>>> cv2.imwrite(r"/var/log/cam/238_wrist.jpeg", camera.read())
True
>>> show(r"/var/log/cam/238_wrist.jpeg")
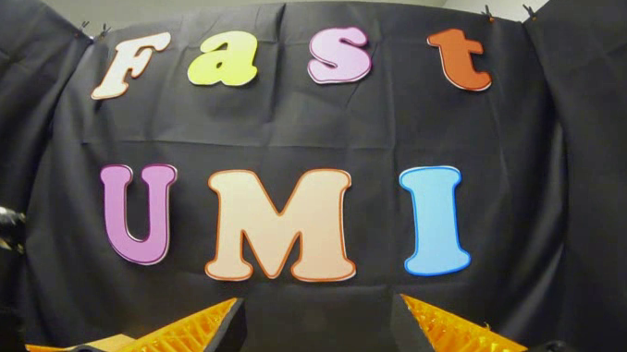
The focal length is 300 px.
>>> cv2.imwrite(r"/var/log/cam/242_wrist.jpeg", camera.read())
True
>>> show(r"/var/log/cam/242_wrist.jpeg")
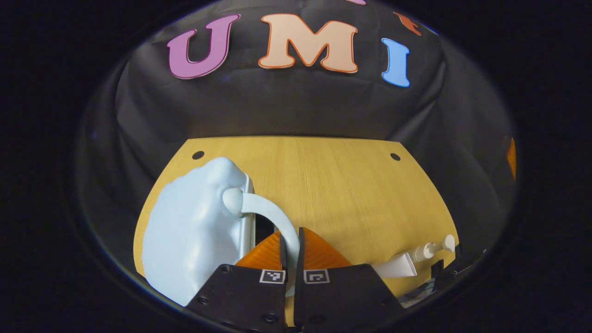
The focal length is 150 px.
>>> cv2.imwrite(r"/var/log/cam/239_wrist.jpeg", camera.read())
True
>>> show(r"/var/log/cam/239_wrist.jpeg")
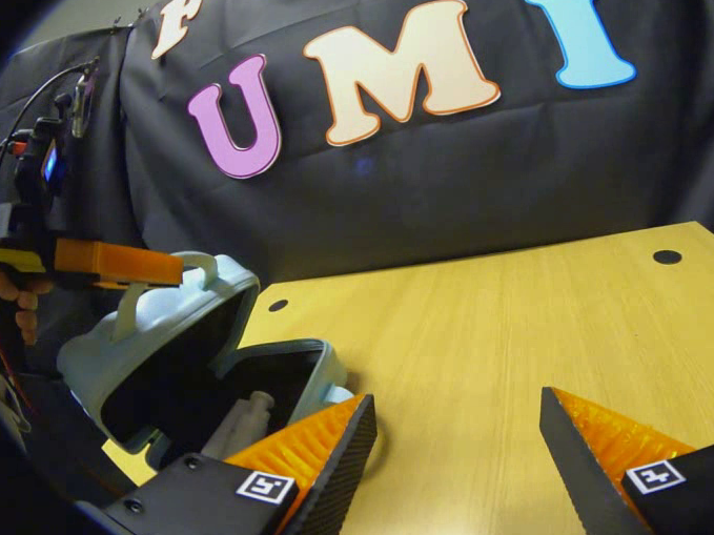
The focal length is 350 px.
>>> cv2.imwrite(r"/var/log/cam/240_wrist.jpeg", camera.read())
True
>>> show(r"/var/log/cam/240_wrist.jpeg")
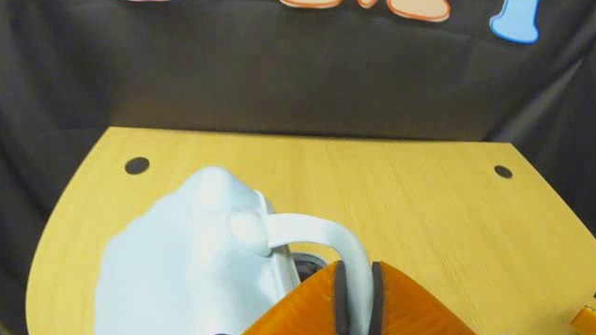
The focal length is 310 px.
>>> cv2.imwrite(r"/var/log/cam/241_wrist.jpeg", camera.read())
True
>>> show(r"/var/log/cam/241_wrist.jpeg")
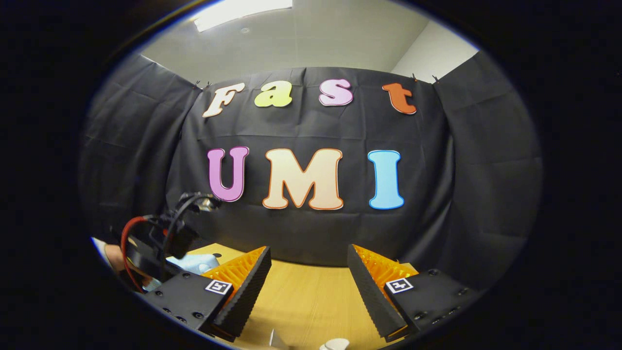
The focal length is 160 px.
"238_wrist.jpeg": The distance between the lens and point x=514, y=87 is 72.0 centimetres.
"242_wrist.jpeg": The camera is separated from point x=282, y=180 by 44.0 centimetres.
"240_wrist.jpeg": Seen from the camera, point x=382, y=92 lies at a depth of 59.8 centimetres.
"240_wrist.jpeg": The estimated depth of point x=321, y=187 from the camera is 55.1 centimetres.
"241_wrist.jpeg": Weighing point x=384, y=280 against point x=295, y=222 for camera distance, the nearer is point x=384, y=280.
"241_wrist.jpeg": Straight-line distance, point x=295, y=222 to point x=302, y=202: 11.5 centimetres.
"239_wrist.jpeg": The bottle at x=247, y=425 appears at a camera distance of 38.5 centimetres.
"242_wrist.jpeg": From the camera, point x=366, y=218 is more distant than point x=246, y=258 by 26.2 centimetres.
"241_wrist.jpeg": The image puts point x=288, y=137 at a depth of 74.5 centimetres.
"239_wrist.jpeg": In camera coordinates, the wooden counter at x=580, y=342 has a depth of 36.4 centimetres.
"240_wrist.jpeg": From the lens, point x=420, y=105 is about 63.0 centimetres away.
